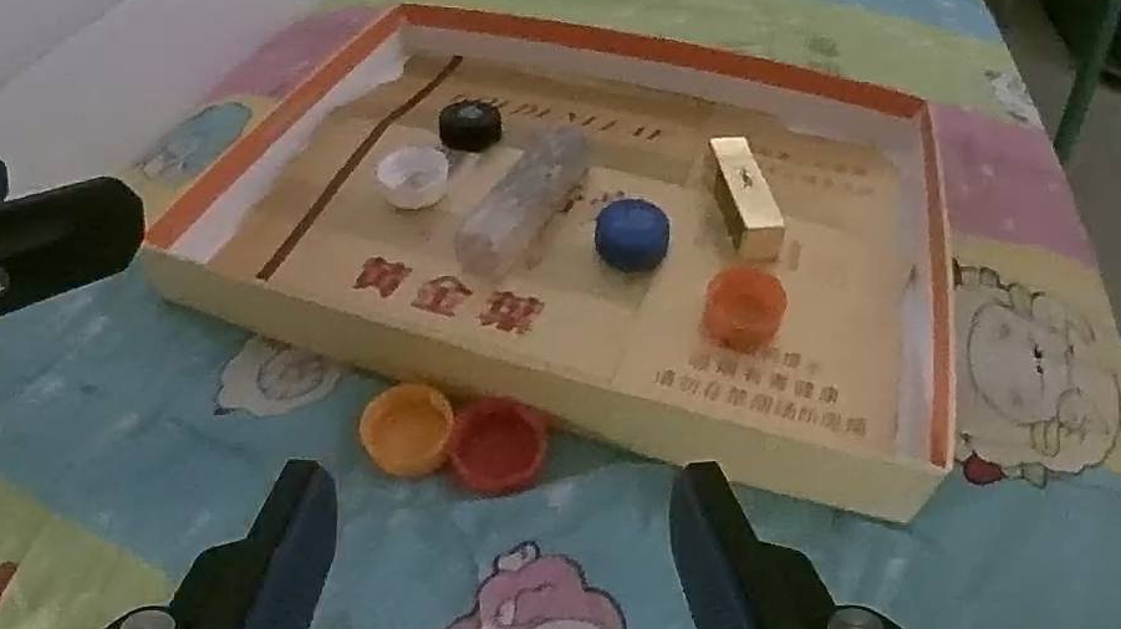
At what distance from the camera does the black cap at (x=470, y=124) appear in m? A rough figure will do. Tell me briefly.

The depth of the black cap at (x=470, y=124) is 0.35 m.

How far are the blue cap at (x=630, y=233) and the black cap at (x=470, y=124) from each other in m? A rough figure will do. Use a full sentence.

The distance of the blue cap at (x=630, y=233) from the black cap at (x=470, y=124) is about 0.10 m.

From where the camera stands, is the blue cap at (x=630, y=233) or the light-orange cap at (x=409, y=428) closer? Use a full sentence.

Comparing the blue cap at (x=630, y=233) and the light-orange cap at (x=409, y=428), the smaller distance from the camera belongs to the light-orange cap.

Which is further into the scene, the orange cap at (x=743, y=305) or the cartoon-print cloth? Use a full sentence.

Between the orange cap at (x=743, y=305) and the cartoon-print cloth, the one lying at greater depth is the orange cap.

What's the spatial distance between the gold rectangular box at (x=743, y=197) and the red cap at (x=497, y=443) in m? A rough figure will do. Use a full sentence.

The gold rectangular box and the red cap at (x=497, y=443) are 0.15 m apart.

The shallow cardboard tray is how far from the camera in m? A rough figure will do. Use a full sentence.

The shallow cardboard tray has a depth from the camera of 0.34 m.

